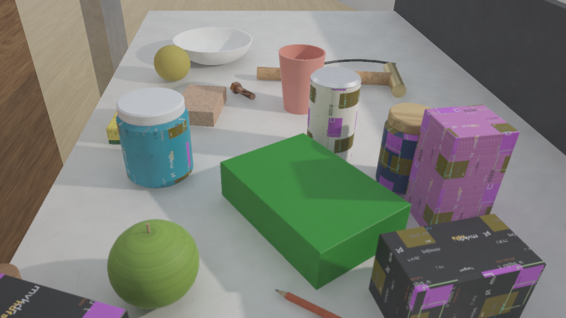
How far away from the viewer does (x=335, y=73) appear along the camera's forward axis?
1.896 feet

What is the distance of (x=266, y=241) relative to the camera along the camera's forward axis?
486 mm

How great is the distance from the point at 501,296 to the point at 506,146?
0.15 metres

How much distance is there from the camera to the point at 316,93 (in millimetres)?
565

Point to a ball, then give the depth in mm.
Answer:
(172, 63), 799 mm

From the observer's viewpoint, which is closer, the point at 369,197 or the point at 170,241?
the point at 170,241

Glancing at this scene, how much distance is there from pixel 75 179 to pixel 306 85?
1.194 ft

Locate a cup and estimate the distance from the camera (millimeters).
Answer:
[298,74], 694 millimeters

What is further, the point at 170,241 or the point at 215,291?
the point at 215,291

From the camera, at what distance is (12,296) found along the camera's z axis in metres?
0.32

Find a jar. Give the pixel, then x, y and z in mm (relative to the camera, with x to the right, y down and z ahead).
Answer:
(155, 137), at (-149, -25, 515)

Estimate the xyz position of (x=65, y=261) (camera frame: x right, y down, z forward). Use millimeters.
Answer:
(-223, 105, 454)

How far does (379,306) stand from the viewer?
41.2cm

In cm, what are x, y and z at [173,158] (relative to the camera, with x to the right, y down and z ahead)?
(-13.4, -0.1, 54.1)

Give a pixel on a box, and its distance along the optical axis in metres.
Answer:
(312,206), 0.461 metres

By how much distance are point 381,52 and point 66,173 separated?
0.72 metres

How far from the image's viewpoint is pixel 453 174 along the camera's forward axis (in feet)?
1.49

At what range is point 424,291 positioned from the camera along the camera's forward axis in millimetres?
342

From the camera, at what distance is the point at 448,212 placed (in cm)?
48.3

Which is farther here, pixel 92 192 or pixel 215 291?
pixel 92 192

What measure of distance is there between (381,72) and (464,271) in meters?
0.55
